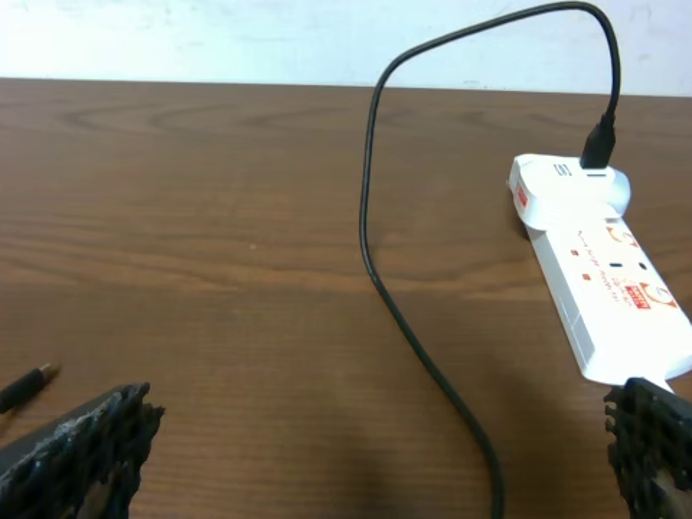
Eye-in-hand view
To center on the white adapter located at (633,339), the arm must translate right.
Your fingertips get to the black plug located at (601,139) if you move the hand 0.15 m right, 0.02 m up and 0.23 m forward.
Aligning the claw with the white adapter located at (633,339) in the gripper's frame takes 0.13 m right and 0.06 m down.
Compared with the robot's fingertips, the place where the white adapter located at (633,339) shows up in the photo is higher.
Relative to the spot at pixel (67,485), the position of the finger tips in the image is higher.
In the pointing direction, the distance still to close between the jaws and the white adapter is 0.13 m.
